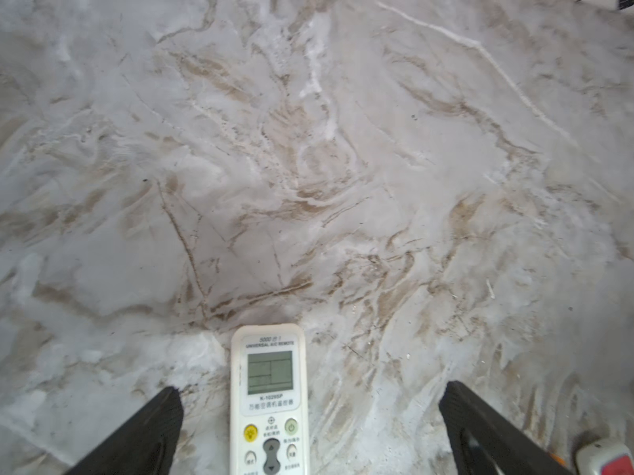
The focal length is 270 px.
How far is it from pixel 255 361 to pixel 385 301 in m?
0.117

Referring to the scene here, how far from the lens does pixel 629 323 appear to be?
30.2cm

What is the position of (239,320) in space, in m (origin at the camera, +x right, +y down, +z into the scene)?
(-0.058, 0.058, 0.195)

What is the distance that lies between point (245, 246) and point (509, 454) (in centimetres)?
18.3

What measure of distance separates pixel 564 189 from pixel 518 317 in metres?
0.174

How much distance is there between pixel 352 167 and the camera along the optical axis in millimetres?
255

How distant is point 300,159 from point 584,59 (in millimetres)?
476

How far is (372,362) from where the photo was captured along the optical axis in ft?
0.698

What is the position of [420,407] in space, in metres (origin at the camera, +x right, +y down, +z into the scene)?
(0.084, 0.130, 0.214)

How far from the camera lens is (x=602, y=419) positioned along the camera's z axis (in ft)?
0.852

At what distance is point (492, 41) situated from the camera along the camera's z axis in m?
0.364

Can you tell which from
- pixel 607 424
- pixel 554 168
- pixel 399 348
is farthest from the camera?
pixel 554 168

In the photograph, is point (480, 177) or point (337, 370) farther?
point (480, 177)

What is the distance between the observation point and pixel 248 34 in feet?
0.854

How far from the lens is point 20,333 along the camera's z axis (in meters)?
0.158

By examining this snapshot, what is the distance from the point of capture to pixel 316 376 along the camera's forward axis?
0.654 ft

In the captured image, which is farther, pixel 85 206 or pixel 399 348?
pixel 399 348

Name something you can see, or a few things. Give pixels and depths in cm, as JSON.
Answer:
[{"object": "marble counter", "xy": [306, 164], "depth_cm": 24.2}, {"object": "white remote", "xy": [269, 395], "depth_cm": 16.9}]
